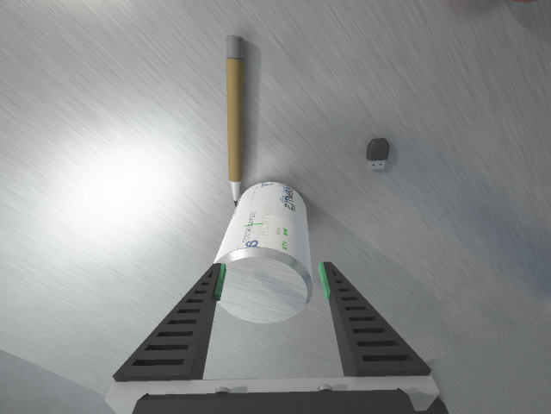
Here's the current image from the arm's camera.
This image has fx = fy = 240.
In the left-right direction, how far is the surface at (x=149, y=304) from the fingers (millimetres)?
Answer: 181 millimetres to the left to line up with the surface at (x=149, y=304).
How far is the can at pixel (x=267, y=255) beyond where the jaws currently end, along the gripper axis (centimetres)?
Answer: Around 1.1 centimetres to go.
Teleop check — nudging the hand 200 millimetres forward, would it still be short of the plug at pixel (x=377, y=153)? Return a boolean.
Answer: false
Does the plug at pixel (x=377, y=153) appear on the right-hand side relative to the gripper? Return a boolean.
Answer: true
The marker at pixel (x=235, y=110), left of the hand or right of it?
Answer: Hmm, left.
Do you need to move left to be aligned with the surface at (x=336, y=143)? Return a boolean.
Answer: false
